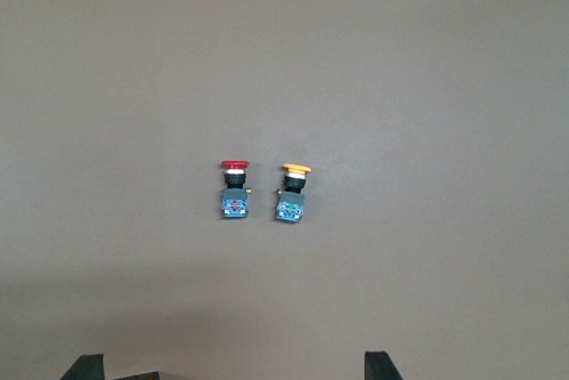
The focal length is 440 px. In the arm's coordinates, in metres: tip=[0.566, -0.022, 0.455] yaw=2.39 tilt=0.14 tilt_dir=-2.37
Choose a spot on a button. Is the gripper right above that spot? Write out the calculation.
Button: pixel (234, 187)
Going straight down, the gripper lands at: (251, 250)
Error right in the picture ~ -0.021 m
Error up in the picture ~ 0.087 m
Picture right, in the arm's axes = (cos(yaw), sin(yaw)) = (cos(2.39), sin(2.39)) = (-0.731, 0.683)
Picture up, in the arm's axes = (-sin(yaw), cos(yaw)) = (-0.683, -0.731)
Move = error right * picture right + error up * picture up = -0.021 * (-0.731, 0.683) + 0.087 * (-0.683, -0.731) = (-0.044, -0.078) m
Target = tip + move = (0.566, -0.022) + (-0.044, -0.078) = (0.522, -0.100) m
Distance to move = sqrt((-0.044)**2 + (-0.078)**2) = 0.090 m
Lined up (within 0.02 m)? 0.090 >= 0.02, so no
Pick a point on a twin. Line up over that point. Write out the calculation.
Twin: pixel (293, 188)
Going straight down, the gripper lands at: (251, 250)
Error right in the picture ~ 0.059 m
Error up in the picture ~ 0.084 m
Picture right, in the arm's axes = (cos(yaw), sin(yaw)) = (cos(2.39), sin(2.39)) = (-0.731, 0.683)
Picture up, in the arm's axes = (-sin(yaw), cos(yaw)) = (-0.683, -0.731)
Move = error right * picture right + error up * picture up = 0.059 * (-0.731, 0.683) + 0.084 * (-0.683, -0.731) = (-0.101, -0.021) m
Target = tip + move = (0.566, -0.022) + (-0.101, -0.021) = (0.465, -0.043) m
Distance to move = sqrt((-0.101)**2 + (-0.021)**2) = 0.103 m
Lined up to begin with (within 0.02 m)? 0.103 >= 0.02, so no
